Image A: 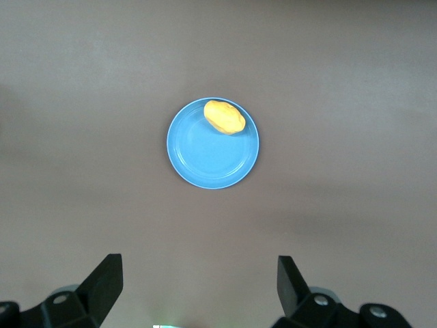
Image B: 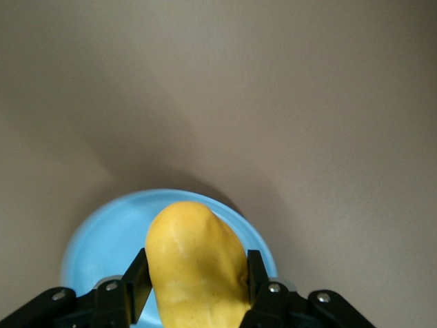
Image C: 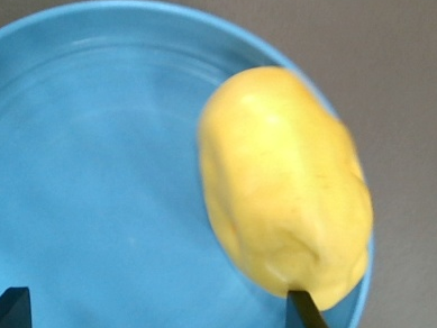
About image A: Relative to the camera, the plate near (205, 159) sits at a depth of 60 cm.
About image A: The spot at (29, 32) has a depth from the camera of 55 cm.
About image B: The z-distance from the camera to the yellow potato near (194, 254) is 13 cm.
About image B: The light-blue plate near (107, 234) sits 25 cm from the camera.
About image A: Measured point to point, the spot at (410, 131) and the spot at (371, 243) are 28 cm apart.
